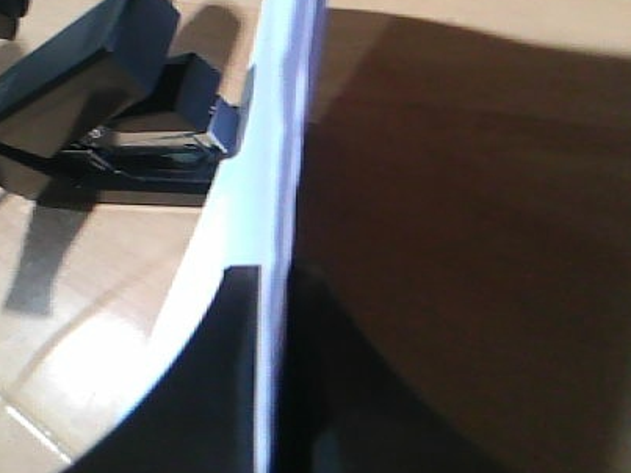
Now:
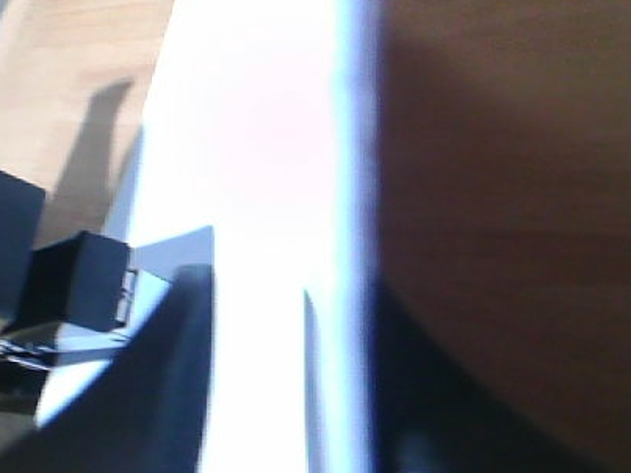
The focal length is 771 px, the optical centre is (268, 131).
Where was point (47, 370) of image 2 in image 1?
[107, 170]
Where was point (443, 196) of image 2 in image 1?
[455, 88]
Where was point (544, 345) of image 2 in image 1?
[511, 189]
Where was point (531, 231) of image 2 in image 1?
[516, 117]
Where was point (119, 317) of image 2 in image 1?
[204, 125]
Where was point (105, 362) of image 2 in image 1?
on the gripper
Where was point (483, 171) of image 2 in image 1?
[488, 74]
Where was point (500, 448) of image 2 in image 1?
on the gripper
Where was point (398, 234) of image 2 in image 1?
[415, 109]
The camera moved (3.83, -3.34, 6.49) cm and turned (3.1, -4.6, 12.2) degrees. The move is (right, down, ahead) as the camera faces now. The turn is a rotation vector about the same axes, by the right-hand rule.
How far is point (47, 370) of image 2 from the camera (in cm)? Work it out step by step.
Same point in image 1: (107, 170)
Lens distortion: small
Without the rotation = (107, 170) rotated by (-3.1, 4.6, -12.2) degrees = (186, 237)
Parallax in x = 186 − 47 = 139 px
Pixels from centre = 186 − 268 = -82 px
Depth = (focal length × move right − pixels from centre × move ahead) ÷ parallax = (771 × 3.83 − (-82) × 6.49) ÷ 139 = (2952.93 − (-532.18)) ÷ 139 = 3485.11 ÷ 139 = 25.1 cm
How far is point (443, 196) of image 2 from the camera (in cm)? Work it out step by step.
Same point in image 1: (455, 88)
Lens distortion: small
Without the rotation = (455, 88) rotated by (-3.1, 4.6, -12.2) degrees = (512, 83)
Parallax in y = 83 − 196 = -113 px
Pixels from centre = 83 − 131 = -48 px
Depth = (focal length × move down − pixels from centre × move ahead) ÷ parallax = (771 × (-3.34) − (-48) × 6.49) ÷ (-113) = (-2575.14 − (-311.52)) ÷ (-113) = -2263.62 ÷ (-113) = 20.0 cm
